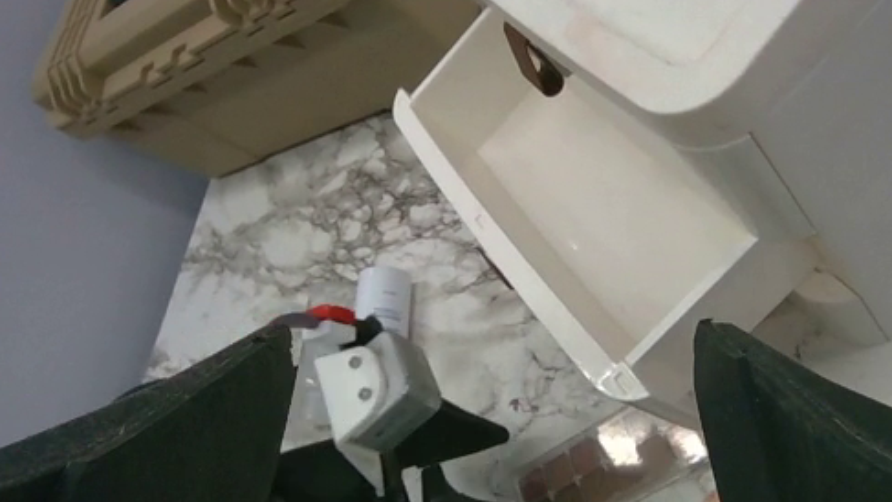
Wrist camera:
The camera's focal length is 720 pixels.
**Current distance from fingertips to the palette in mm? Leave out the unit.**
319

